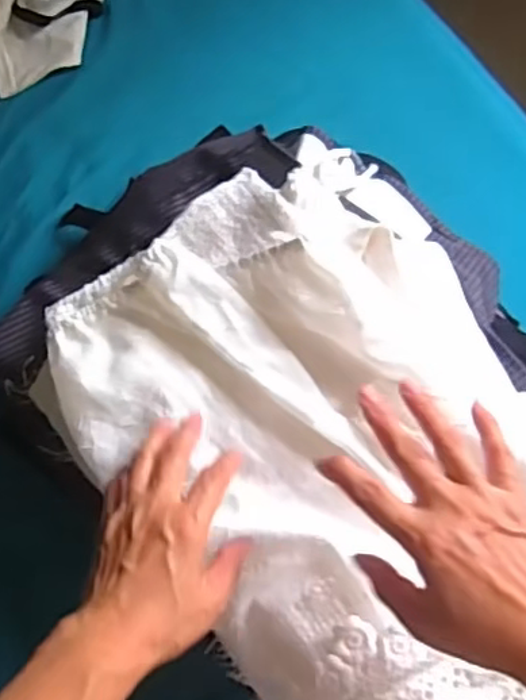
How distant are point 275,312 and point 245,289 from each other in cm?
2.6

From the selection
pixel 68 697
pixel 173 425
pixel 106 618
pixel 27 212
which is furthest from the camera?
pixel 27 212

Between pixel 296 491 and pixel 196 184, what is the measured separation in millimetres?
256

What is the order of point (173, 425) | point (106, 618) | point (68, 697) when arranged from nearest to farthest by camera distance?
1. point (68, 697)
2. point (106, 618)
3. point (173, 425)

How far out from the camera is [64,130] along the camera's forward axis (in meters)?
0.736

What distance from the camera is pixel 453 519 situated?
42.0 cm

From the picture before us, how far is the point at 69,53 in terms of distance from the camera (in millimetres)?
747

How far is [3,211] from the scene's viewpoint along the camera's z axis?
71.4 cm

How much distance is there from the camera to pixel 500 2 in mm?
1374

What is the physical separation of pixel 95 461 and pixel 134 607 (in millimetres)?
140

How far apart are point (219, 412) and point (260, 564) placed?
0.337 ft

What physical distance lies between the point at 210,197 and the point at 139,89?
243mm

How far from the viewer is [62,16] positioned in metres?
0.751

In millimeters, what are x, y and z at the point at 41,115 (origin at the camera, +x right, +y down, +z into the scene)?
(-225, -238, 738)

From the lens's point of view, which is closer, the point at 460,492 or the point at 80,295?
the point at 460,492

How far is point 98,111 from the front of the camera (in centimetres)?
74.4

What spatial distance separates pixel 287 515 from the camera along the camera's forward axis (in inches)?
21.22

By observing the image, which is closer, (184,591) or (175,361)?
(184,591)

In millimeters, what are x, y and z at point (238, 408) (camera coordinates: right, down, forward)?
(-19, 39, 544)

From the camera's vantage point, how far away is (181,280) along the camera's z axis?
52.5 cm

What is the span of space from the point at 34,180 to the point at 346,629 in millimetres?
487

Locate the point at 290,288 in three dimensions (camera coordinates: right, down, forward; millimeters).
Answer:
(16, -43, 526)

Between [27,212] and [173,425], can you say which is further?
[27,212]
